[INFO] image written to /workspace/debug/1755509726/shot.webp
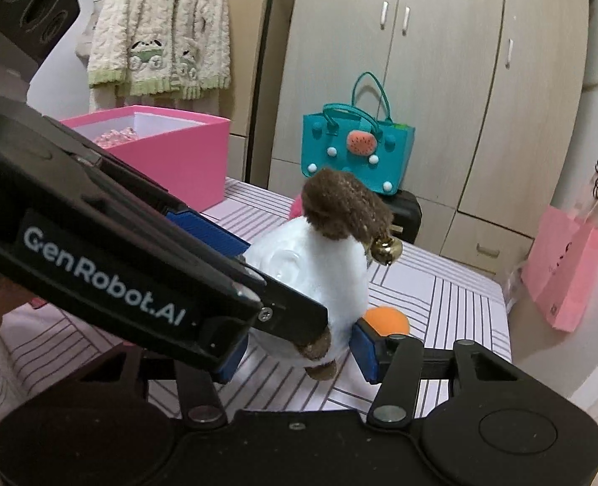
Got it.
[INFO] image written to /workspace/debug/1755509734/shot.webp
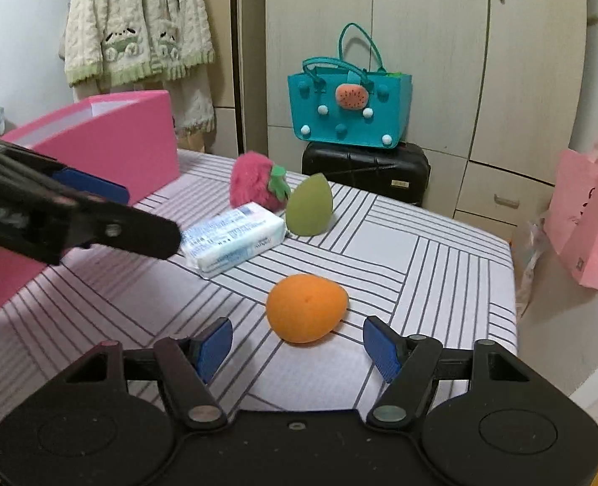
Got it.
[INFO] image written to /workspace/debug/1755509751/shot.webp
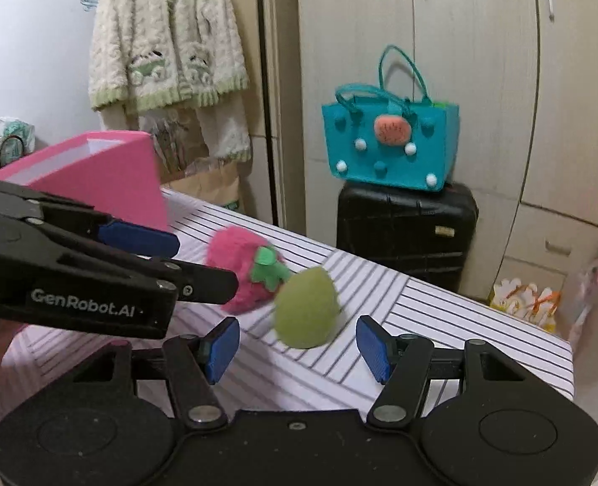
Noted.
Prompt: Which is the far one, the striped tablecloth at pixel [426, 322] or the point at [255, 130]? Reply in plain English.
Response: Of the striped tablecloth at pixel [426, 322] and the point at [255, 130], the one farther from the camera is the point at [255, 130].

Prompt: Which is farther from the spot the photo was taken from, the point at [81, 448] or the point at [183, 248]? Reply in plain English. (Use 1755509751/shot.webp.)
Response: Between the point at [81, 448] and the point at [183, 248], the more distant from the lens is the point at [183, 248].

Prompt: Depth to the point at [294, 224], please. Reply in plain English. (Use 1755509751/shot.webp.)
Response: Looking through the camera, the point at [294, 224] is about 129 cm away.

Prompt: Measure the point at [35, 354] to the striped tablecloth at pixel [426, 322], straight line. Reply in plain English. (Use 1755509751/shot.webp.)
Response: The distance of the point at [35, 354] from the striped tablecloth at pixel [426, 322] is about 30 cm.

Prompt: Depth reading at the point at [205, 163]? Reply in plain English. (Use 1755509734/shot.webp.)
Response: Along the camera's viewing axis, the point at [205, 163] is 40 cm out.

